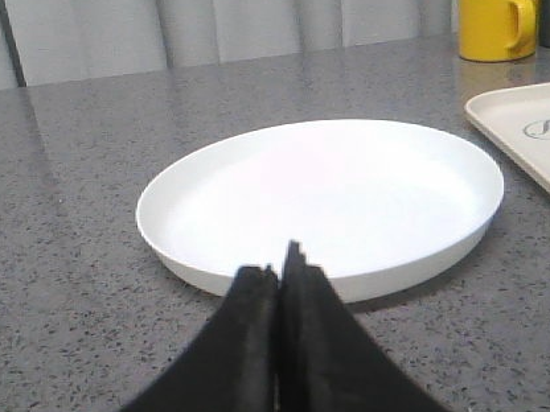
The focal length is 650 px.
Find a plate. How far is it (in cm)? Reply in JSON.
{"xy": [385, 201], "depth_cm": 35.5}
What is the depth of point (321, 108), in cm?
52.7
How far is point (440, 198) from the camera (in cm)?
34.8
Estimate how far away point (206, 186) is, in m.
0.39
